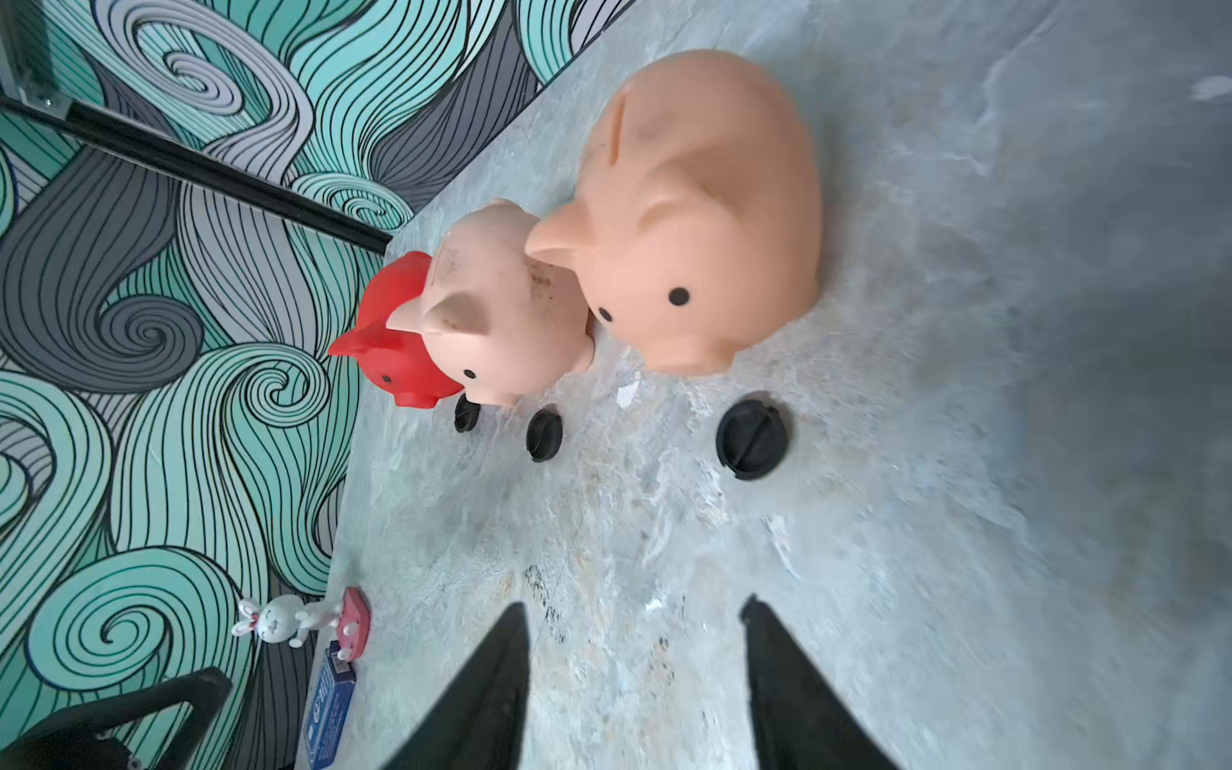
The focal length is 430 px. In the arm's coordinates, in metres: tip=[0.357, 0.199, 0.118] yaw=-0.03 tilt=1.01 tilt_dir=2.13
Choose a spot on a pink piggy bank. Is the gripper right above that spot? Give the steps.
Pink piggy bank: pixel (686, 236)
Where the gripper would land: (822, 586)
Error right in the image ~ 0.004 m
Error up in the image ~ 0.104 m
Image right, in the arm's axes = (cos(yaw), sin(yaw)) = (cos(-0.03), sin(-0.03)) = (1.000, -0.030)
Image up, in the arm's axes = (-sin(yaw), cos(yaw)) = (0.030, 1.000)
Move = error right * image right + error up * image up = 0.004 * (1.000, -0.030) + 0.104 * (0.030, 1.000) = (0.007, 0.104) m
Goal = tip + move = (0.357, 0.199) + (0.007, 0.104) = (0.364, 0.303) m
Distance to move = sqrt(0.007**2 + 0.104**2) = 0.104 m
Lined up (within 0.02 m)? 0.104 >= 0.02, so no
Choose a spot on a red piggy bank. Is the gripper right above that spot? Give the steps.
Red piggy bank: pixel (391, 354)
Where the gripper would land: (822, 586)
Error right in the image ~ -0.266 m
Error up in the image ~ 0.136 m
Image right, in the arm's axes = (cos(yaw), sin(yaw)) = (cos(-0.03), sin(-0.03)) = (1.000, -0.030)
Image up, in the arm's axes = (-sin(yaw), cos(yaw)) = (0.030, 1.000)
Move = error right * image right + error up * image up = -0.266 * (1.000, -0.030) + 0.136 * (0.030, 1.000) = (-0.262, 0.144) m
Goal = tip + move = (0.357, 0.199) + (-0.262, 0.144) = (0.095, 0.343) m
Distance to move = sqrt((-0.262)**2 + 0.144**2) = 0.299 m
Lined up (within 0.02 m)? 0.299 >= 0.02, so no
